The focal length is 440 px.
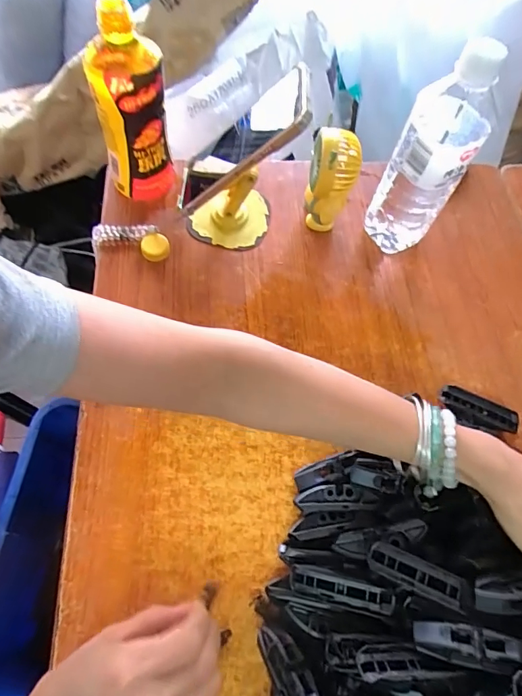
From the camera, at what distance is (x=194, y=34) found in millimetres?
693

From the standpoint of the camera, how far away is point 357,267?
49.4 cm

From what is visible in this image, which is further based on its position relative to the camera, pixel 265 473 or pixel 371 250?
pixel 371 250

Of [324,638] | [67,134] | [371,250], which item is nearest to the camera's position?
[324,638]

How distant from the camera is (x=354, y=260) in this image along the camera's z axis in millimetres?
499

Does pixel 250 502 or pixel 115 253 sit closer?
pixel 250 502

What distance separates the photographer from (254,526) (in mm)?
373

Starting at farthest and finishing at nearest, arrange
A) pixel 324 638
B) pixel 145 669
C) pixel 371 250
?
pixel 371 250
pixel 324 638
pixel 145 669

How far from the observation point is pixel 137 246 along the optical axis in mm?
482

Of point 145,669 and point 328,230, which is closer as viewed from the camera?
point 145,669

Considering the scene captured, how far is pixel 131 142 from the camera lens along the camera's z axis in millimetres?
441

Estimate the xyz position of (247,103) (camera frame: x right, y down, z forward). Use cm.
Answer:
(-2.1, -37.0, 65.5)

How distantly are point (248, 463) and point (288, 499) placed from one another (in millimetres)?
45

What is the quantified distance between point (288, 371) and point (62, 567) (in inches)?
9.28

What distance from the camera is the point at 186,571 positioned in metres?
0.355

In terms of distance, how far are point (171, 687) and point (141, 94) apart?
447 millimetres

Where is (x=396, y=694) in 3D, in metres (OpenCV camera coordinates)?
(0.086, 0.222, 0.298)

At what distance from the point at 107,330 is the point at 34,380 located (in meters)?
0.047

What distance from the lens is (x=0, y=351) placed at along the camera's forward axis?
22.5 centimetres

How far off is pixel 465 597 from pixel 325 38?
0.804 meters

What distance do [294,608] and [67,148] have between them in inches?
30.74

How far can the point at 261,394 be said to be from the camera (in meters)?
0.303

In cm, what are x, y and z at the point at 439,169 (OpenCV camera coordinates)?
(15.9, -16.0, 39.5)
